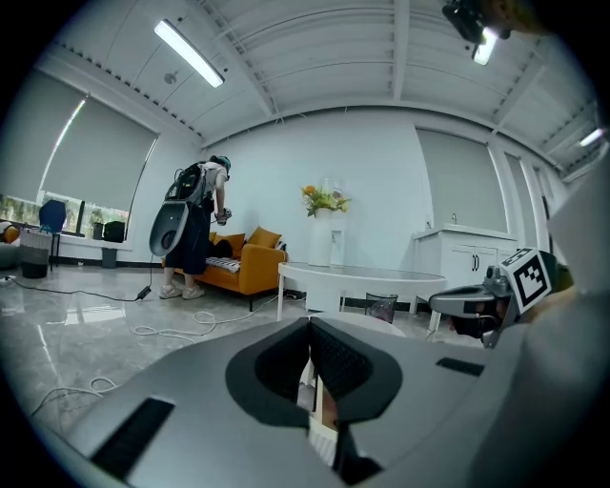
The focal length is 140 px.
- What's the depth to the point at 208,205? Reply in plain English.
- About 110 centimetres.
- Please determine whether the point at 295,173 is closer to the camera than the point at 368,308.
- nope
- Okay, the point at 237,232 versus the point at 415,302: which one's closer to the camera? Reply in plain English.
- The point at 415,302 is closer to the camera.
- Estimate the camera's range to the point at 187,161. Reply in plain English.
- I'd say 227 centimetres.
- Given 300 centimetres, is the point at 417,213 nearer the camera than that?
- yep
